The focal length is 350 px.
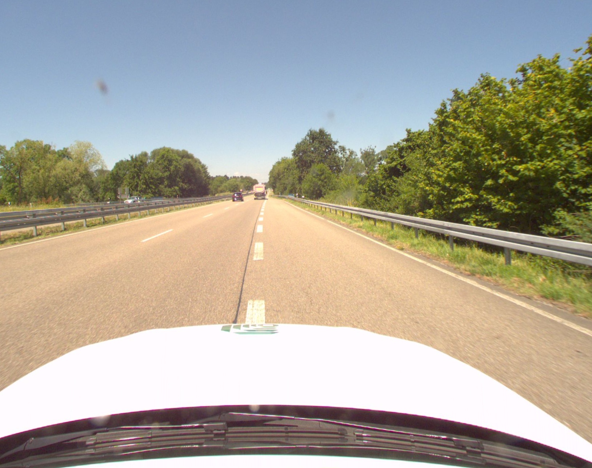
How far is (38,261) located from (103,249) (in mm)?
1909

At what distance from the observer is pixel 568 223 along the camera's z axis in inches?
321

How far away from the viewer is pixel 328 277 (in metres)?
6.66

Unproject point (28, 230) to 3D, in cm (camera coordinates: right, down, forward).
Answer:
(-1131, -8, 1348)

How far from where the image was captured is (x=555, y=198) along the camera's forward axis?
8.97 metres

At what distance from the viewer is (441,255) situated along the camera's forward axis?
8.58 m

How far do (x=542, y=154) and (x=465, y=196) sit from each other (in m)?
1.89

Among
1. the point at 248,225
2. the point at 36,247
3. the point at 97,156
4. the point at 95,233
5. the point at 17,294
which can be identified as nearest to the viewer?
the point at 17,294

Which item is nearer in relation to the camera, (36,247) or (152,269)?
(152,269)

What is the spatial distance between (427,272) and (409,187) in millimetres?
8655

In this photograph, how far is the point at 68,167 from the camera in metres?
51.6

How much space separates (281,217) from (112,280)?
53.8 ft

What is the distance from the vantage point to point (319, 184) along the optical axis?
4989 centimetres

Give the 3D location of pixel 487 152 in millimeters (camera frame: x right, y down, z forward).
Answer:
(4968, -2177, 9992)

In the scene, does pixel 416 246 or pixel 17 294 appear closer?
pixel 17 294

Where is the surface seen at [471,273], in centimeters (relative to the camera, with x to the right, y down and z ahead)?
(308, 66, 704)

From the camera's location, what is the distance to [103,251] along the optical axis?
29.6 feet

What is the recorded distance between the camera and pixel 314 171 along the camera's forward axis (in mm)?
51689

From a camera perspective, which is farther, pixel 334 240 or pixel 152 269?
pixel 334 240

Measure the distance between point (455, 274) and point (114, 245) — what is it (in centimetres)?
892

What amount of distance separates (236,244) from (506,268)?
650cm

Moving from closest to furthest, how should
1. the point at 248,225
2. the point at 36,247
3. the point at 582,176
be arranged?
the point at 582,176
the point at 36,247
the point at 248,225

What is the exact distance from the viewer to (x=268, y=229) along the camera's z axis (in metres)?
15.1
